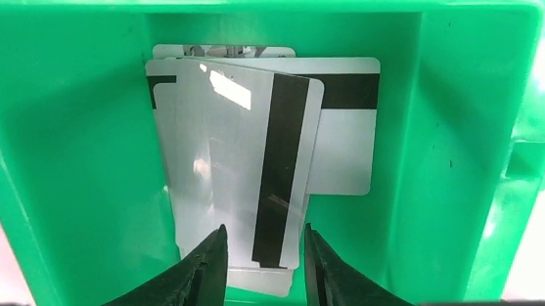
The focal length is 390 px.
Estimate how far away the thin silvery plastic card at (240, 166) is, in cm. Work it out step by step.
Real span ≈ 5.9 cm
Endpoints: (164, 155), (308, 176)
Span in the image = √((308 − 164)² + (176 − 155)²) = 146 px
Distance = focal length × real span / span in the image = 390 × 5.9 / 146 = 15.8 cm
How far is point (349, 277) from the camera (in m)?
0.10
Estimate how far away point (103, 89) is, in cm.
11.7
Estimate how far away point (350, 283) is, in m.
0.09
